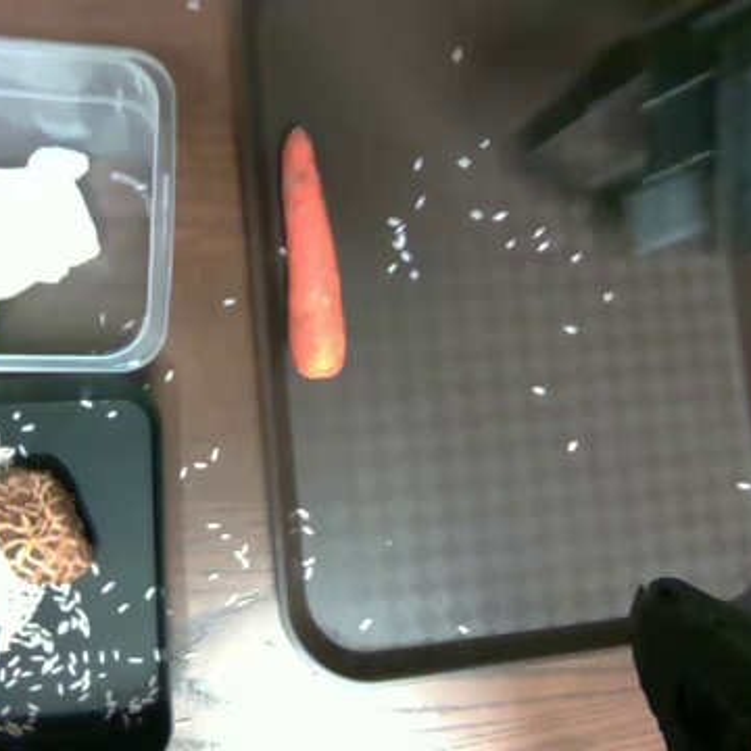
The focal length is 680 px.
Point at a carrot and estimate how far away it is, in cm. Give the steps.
Pixel: (311, 249)
Edge pixels: (308, 136), (320, 377)
Span in the image = √((320 − 308)² + (377 − 136)²) = 241 px
Actual span ≈ 13.3 cm
Depth = focal length × actual span ÷ span in the image = 680 × 13.3 ÷ 241 = 37.5 cm
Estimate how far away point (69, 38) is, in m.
0.37
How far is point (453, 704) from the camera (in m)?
0.36
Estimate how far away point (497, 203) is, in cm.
38.7
